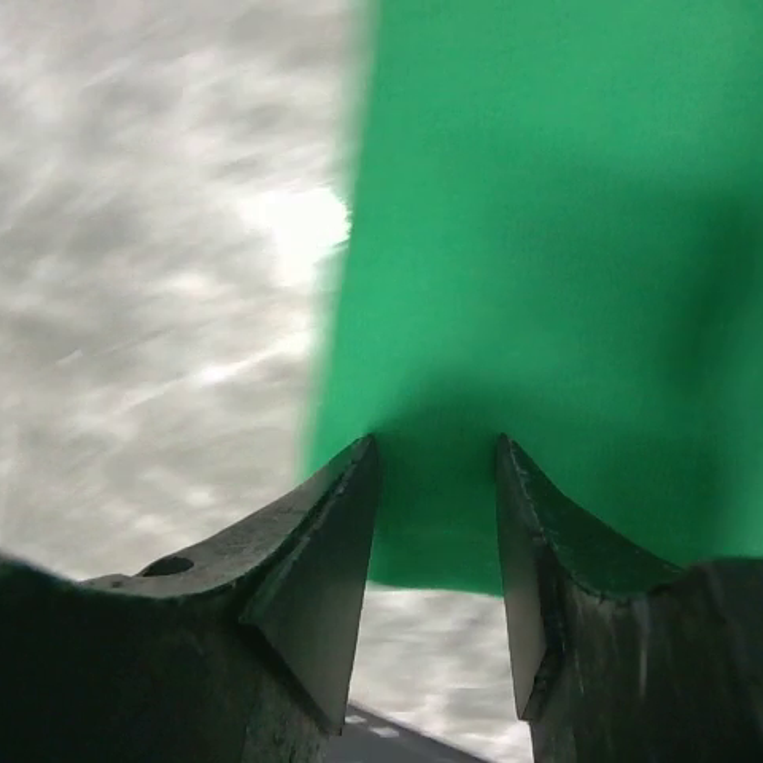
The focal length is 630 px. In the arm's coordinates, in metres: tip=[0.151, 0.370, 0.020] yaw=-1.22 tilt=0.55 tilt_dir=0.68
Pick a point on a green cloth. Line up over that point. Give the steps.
Green cloth: at (650, 253)
Going straight down, the gripper lands at: (440, 444)
Error right in the image ≈ 0.045 m
Error up in the image ≈ 0.048 m
Image right, in the arm's axes = (cos(yaw), sin(yaw)) = (cos(-1.22), sin(-1.22)) = (0.344, -0.939)
Image up, in the arm's axes = (-sin(yaw), cos(yaw)) = (0.939, 0.344)
Move = error right * image right + error up * image up = 0.045 * (0.344, -0.939) + 0.048 * (0.939, 0.344) = (0.061, -0.026) m
New position = tip + move = (0.151, 0.370) + (0.061, -0.026) = (0.212, 0.344) m
Length of the move = sqrt(0.061^2 + (-0.026)^2) = 0.066 m
Lined up already (within 0.02 m)? 0.066 >= 0.02, so no
